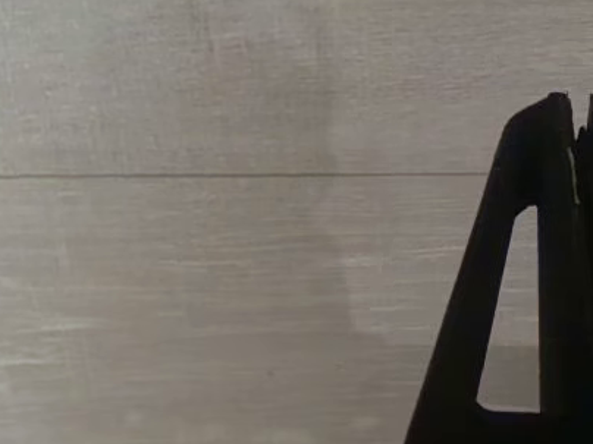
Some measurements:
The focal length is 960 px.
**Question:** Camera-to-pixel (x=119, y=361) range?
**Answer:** Around 549 millimetres.

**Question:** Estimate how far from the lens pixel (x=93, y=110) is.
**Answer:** Around 485 millimetres.

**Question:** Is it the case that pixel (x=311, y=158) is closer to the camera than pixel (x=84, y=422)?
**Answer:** Yes.

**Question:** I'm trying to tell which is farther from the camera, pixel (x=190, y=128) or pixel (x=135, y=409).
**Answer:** Pixel (x=135, y=409).

